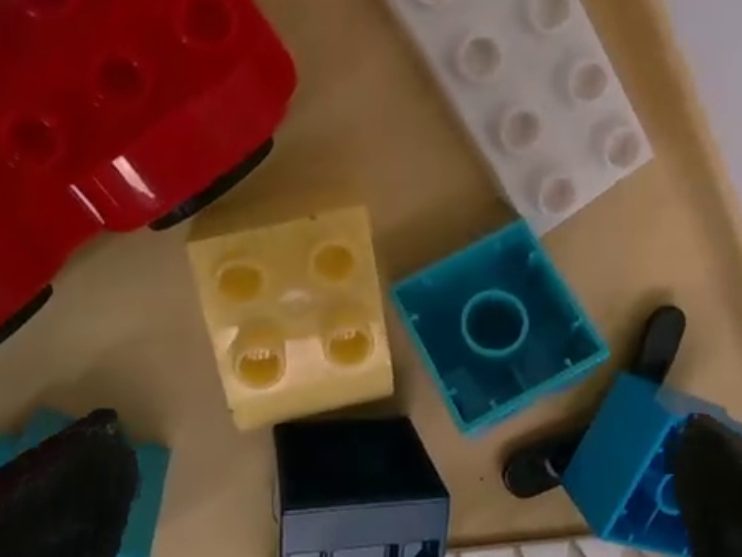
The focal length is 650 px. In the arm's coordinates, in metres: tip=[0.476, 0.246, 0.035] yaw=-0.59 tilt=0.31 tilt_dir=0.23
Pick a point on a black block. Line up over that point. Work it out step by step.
Black block: pixel (361, 491)
Spot straight below the gripper: (363, 356)
Offset right in the picture ~ -0.002 m
Offset up in the picture ~ -0.026 m
Picture right, in the arm's axes = (cos(yaw), sin(yaw)) = (cos(-0.59), sin(-0.59)) = (0.831, -0.556)
Picture up, in the arm's axes = (-sin(yaw), cos(yaw)) = (0.556, 0.831)
Move = offset right * picture right + offset up * picture up = -0.002 * (0.831, -0.556) + (-0.026) * (0.556, 0.831) = (-0.016, -0.020) m
New position = tip + move = (0.476, 0.246) + (-0.016, -0.020) = (0.460, 0.226) m
Length of the move = sqrt((-0.016)**2 + (-0.020)**2) = 0.026 m
Lined up already (within 0.02 m)? 0.026 >= 0.02, so no
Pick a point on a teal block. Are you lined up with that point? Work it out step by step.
Teal block: pixel (502, 324)
Spot straight below the gripper: (363, 356)
Offset right in the picture ~ 0.030 m
Offset up in the picture ~ 0.002 m
Picture right, in the arm's axes = (cos(yaw), sin(yaw)) = (cos(-0.59), sin(-0.59)) = (0.831, -0.556)
Picture up, in the arm's axes = (-sin(yaw), cos(yaw)) = (0.556, 0.831)
Move = offset right * picture right + offset up * picture up = 0.030 * (0.831, -0.556) + 0.002 * (0.556, 0.831) = (0.026, -0.015) m
New position = tip + move = (0.476, 0.246) + (0.026, -0.015) = (0.502, 0.231) m
Length of the move = sqrt(0.026**2 + (-0.015)**2) = 0.030 m
Lined up (within 0.02 m)? 0.030 >= 0.02, so no
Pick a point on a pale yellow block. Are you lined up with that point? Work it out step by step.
Pale yellow block: pixel (313, 365)
Spot straight below the gripper: (363, 356)
Offset right in the picture ~ -0.010 m
Offset up in the picture ~ -0.002 m
Picture right, in the arm's axes = (cos(yaw), sin(yaw)) = (cos(-0.59), sin(-0.59)) = (0.831, -0.556)
Picture up, in the arm's axes = (-sin(yaw), cos(yaw)) = (0.556, 0.831)
Move = offset right * picture right + offset up * picture up = -0.010 * (0.831, -0.556) + (-0.002) * (0.556, 0.831) = (-0.009, 0.004) m
New position = tip + move = (0.476, 0.246) + (-0.009, 0.004) = (0.467, 0.250) m
Length of the move = sqrt((-0.009)**2 + 0.004**2) = 0.010 m
Lined up (within 0.02 m)? 0.010 < 0.02, so yes
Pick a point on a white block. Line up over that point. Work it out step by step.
White block: pixel (517, 62)
Spot straight below the gripper: (363, 356)
Offset right in the picture ~ 0.033 m
Offset up in the picture ~ 0.055 m
Picture right, in the arm's axes = (cos(yaw), sin(yaw)) = (cos(-0.59), sin(-0.59)) = (0.831, -0.556)
Picture up, in the arm's axes = (-sin(yaw), cos(yaw)) = (0.556, 0.831)
Move = offset right * picture right + offset up * picture up = 0.033 * (0.831, -0.556) + 0.055 * (0.556, 0.831) = (0.058, 0.027) m
New position = tip + move = (0.476, 0.246) + (0.058, 0.027) = (0.534, 0.273) m
Length of the move = sqrt(0.058**2 + 0.027**2) = 0.064 m
Lined up already (within 0.02 m)? 0.064 >= 0.02, so no
